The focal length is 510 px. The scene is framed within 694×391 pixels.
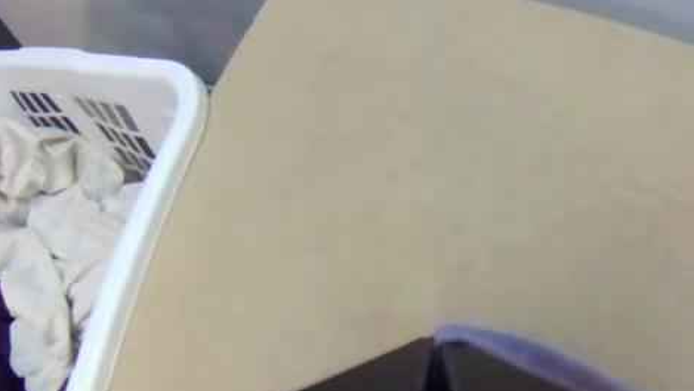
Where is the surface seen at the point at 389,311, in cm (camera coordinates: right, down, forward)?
(2.2, 6.1, 26.2)

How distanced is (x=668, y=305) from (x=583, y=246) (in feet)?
0.200

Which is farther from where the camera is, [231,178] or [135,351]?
[231,178]

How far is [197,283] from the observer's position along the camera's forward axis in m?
0.286

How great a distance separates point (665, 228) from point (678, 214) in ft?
0.051

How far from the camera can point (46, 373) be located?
0.406 m

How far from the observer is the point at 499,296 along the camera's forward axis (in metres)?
0.257

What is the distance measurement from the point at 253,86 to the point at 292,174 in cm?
7.8

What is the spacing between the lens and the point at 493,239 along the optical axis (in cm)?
27.2

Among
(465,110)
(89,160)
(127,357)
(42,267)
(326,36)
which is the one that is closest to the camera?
(127,357)

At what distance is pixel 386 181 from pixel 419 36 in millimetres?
118

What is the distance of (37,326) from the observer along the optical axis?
1.356ft

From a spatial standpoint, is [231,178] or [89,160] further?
[89,160]

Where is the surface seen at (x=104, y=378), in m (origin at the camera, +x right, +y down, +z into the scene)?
(-0.147, 0.103, 0.264)

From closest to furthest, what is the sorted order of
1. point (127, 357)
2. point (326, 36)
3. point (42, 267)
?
point (127, 357) → point (326, 36) → point (42, 267)

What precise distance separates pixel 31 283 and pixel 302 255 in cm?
32.9

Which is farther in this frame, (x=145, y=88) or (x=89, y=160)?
(x=89, y=160)

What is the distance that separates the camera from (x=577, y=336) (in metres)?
0.240

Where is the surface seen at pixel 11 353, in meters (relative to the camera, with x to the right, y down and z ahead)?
(-0.343, 0.147, 0.412)

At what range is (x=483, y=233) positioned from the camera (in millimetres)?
275

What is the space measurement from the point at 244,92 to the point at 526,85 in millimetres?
189

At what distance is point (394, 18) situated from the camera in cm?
35.7

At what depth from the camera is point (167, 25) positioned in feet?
2.551
